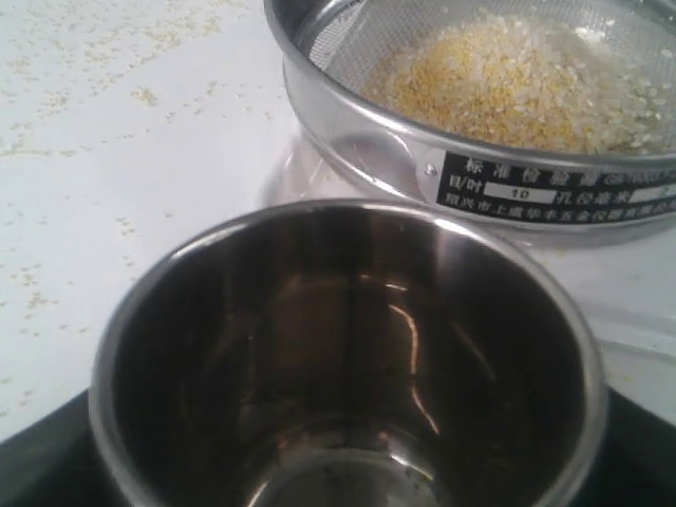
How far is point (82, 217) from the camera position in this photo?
8.31 inches

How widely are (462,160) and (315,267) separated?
0.063 meters

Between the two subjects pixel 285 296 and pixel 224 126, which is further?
pixel 224 126

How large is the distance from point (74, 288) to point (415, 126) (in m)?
0.134

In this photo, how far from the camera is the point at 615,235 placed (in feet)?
0.574

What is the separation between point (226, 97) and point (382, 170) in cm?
11.7

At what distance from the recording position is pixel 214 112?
249mm

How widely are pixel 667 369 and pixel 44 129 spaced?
0.883ft

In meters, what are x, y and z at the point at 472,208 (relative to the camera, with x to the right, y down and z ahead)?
(0.043, -0.007, 0.167)

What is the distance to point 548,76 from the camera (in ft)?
0.650

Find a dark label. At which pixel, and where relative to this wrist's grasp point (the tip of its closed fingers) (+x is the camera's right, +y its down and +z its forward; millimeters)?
(560, 187), offset (63, -44, 32)

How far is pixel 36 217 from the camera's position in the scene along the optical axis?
0.212 m

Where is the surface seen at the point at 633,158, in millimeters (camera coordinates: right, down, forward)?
(80, -19, 142)

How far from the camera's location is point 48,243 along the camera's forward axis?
0.667 feet

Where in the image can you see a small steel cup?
[349, 358]

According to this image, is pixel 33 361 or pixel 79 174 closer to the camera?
pixel 33 361

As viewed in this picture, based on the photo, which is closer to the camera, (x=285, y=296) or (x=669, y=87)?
(x=285, y=296)

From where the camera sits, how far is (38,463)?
0.063 m

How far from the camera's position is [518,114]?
19.5 cm
